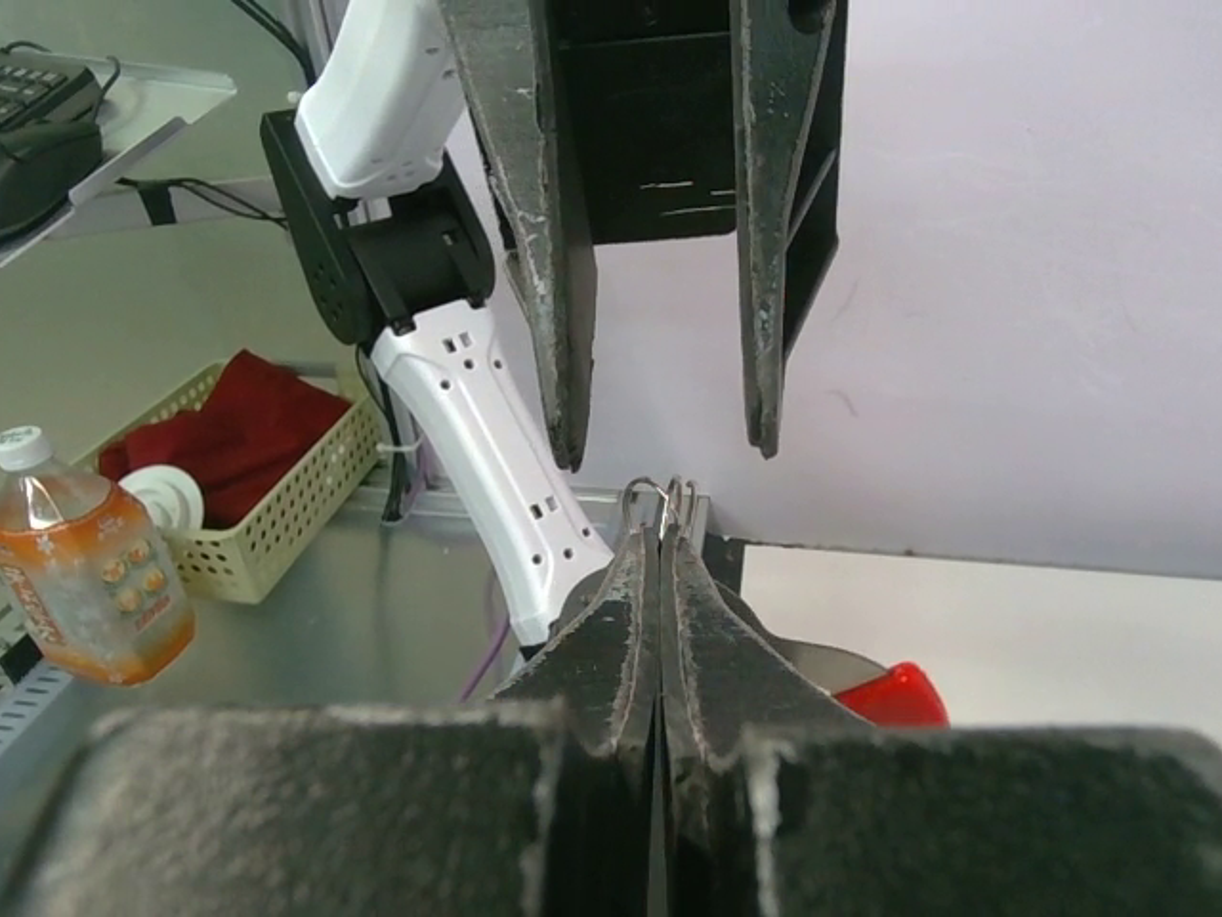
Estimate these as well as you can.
How long is the bottle please?

19.8 centimeters

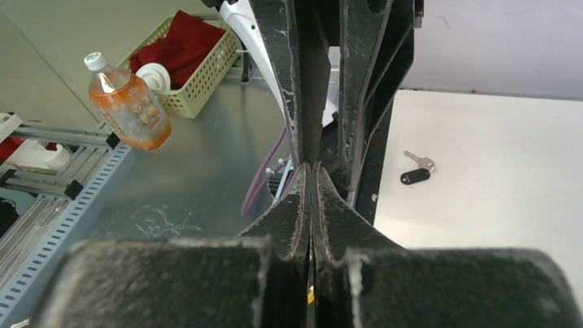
How long is the orange bottle please?

19.7 centimeters

